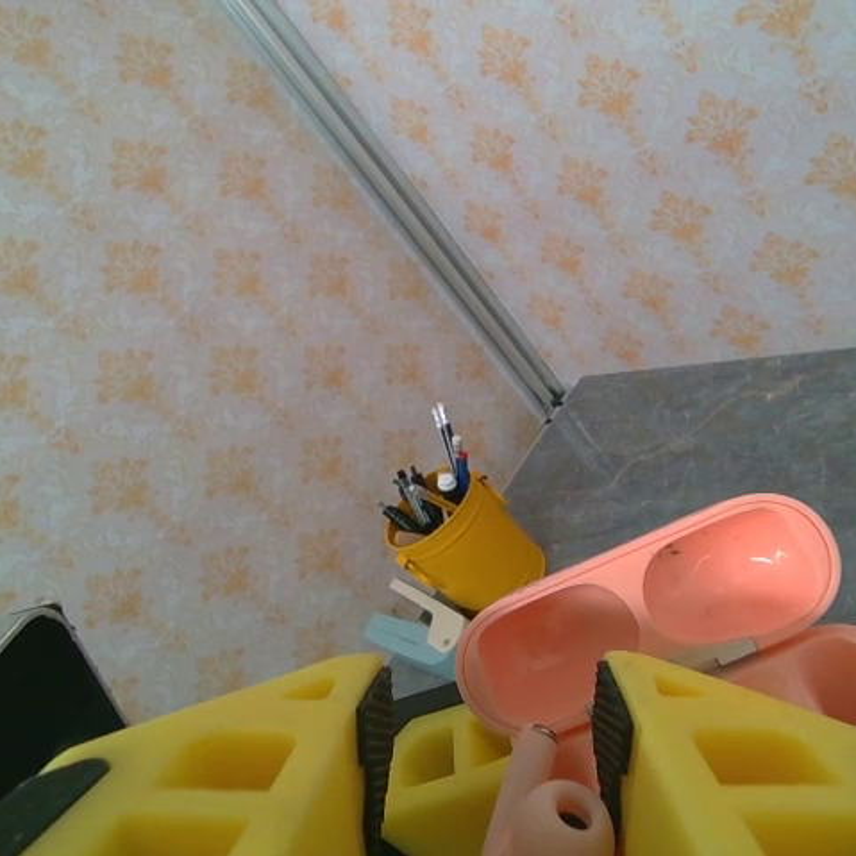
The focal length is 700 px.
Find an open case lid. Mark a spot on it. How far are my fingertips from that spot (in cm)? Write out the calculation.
Where the fingertips would meet: pixel (494, 685), depth ≈ 9.3 cm
Open case lid: pixel (663, 608), depth ≈ 10.7 cm
Forward = object depth − fingertip depth = 10.7 − 9.3 = 1.4 cm
Right of the fingertips ≈ 2.6 cm
Down from the fingertips ≈ -0.7 cm
Straight-line distance = √(forward² + right² + down²) = √(1.4² + 2.6² + (-0.7)²) = 3.0 cm
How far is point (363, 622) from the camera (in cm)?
74.0
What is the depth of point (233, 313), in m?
0.662
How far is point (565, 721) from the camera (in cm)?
10.6
